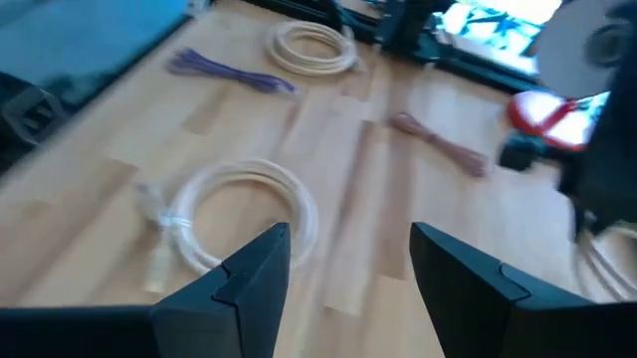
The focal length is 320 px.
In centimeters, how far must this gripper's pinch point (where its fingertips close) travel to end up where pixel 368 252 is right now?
25.1

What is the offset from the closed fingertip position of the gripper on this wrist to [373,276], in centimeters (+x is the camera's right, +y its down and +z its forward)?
(4.0, 8.2, 22.4)

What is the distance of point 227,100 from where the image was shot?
445 mm

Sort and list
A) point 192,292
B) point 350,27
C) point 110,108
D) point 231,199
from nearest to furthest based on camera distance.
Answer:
point 192,292 < point 231,199 < point 110,108 < point 350,27

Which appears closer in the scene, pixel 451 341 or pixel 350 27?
pixel 451 341

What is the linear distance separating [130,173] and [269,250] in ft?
1.075

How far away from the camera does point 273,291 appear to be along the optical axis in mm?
80

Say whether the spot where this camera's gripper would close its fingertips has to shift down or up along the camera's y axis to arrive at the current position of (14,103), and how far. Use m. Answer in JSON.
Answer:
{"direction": "up", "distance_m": 0.089}

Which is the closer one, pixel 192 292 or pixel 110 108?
pixel 192 292

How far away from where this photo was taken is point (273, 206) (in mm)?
359

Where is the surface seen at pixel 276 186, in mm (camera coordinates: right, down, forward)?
(-55, 7, 365)

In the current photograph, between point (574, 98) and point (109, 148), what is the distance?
59.8 cm

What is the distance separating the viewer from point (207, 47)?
20.05 inches

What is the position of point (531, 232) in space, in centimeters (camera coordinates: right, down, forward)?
(27.2, 6.8, 42.0)

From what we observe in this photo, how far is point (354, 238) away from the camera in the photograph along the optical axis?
1.170ft

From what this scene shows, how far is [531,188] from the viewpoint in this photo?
47.3 cm

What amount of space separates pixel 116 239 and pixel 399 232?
0.957ft

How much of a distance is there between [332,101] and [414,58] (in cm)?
22.8

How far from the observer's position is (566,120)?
1.856 ft

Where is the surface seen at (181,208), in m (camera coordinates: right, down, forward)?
(-0.140, 0.027, 0.314)

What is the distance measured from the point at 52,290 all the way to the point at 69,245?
41 millimetres

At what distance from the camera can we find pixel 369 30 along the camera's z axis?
0.620 metres

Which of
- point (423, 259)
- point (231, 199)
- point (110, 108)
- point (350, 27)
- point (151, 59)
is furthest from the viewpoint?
point (350, 27)

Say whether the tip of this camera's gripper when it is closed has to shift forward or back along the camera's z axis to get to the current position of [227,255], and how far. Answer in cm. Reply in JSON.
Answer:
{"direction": "forward", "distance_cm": 20.5}

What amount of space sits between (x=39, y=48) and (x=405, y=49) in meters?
0.568

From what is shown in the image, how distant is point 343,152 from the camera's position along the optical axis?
432 millimetres

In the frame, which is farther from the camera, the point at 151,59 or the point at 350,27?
the point at 350,27
